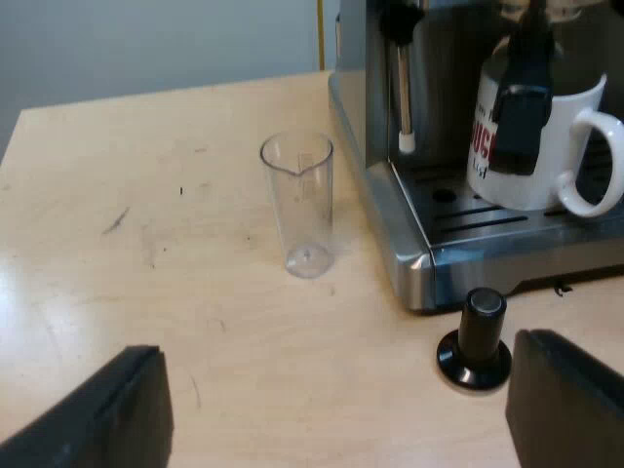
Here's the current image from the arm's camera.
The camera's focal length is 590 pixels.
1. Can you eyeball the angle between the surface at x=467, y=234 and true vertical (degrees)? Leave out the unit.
87
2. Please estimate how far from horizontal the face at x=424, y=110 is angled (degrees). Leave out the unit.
90
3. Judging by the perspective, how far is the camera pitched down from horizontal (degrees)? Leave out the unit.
42
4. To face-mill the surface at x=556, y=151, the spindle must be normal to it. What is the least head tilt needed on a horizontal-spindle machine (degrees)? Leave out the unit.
1
